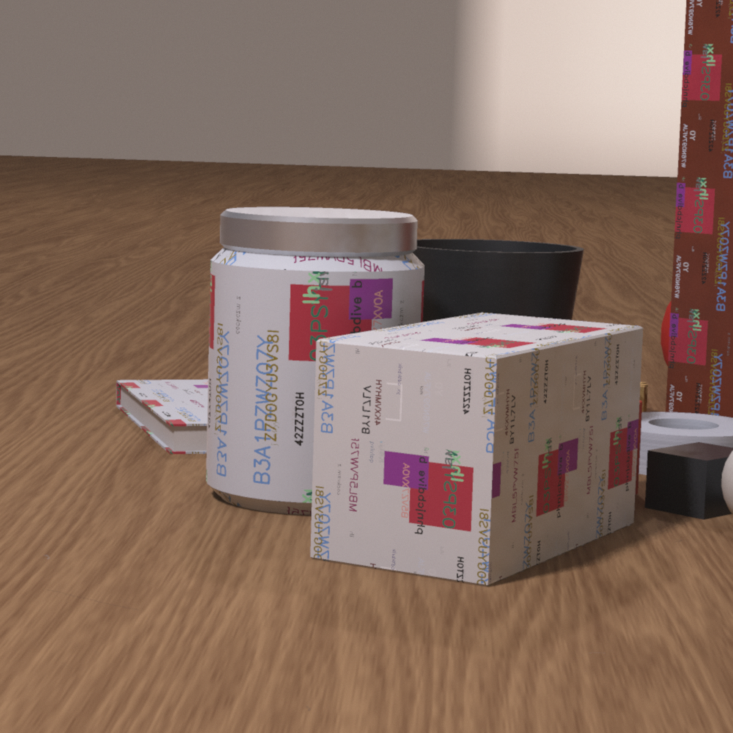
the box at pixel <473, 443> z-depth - 67 centimeters.
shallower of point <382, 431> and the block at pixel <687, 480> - Point <382, 431>.
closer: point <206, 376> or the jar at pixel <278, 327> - The jar at pixel <278, 327>.
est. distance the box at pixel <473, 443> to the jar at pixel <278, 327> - 13 centimeters.
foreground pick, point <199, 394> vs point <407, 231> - Point <407, 231>.
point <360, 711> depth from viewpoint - 53 centimeters.
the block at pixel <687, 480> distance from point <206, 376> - 43 centimeters.
